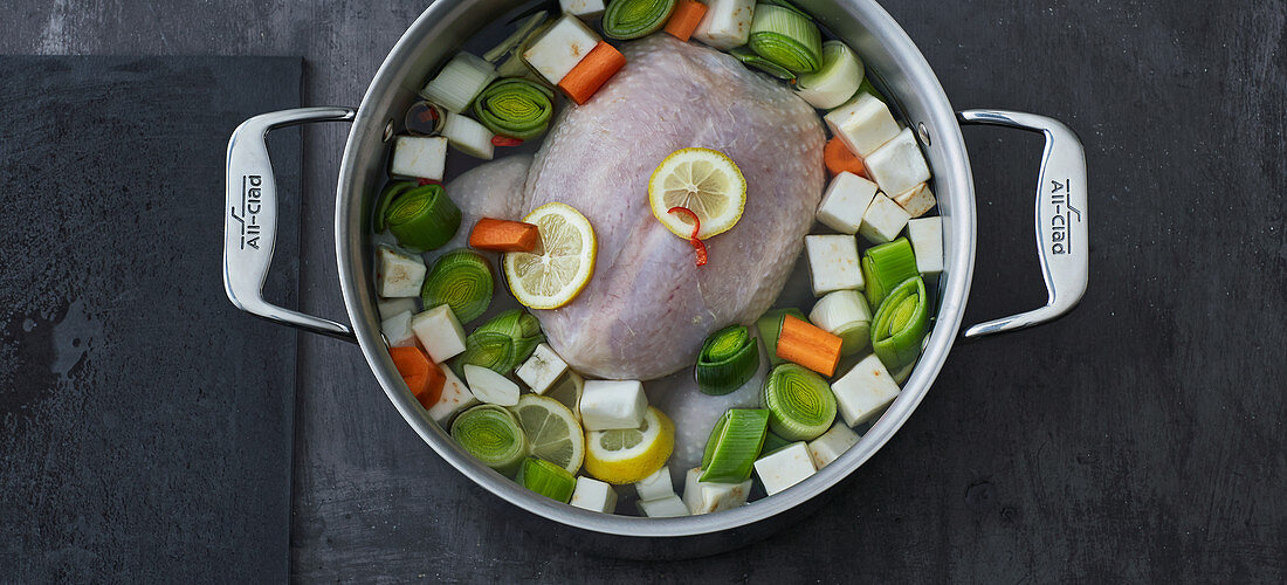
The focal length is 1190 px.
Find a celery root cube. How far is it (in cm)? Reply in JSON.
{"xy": [561, 48], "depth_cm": 57.5}
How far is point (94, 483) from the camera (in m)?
0.610
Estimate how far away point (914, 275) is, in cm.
57.8
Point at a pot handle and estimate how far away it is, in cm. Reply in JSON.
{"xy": [262, 218], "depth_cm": 51.5}
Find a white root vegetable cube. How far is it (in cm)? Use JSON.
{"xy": [862, 124], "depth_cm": 57.5}
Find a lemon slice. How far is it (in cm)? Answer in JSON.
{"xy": [553, 259], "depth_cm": 55.4}
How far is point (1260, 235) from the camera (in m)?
0.635
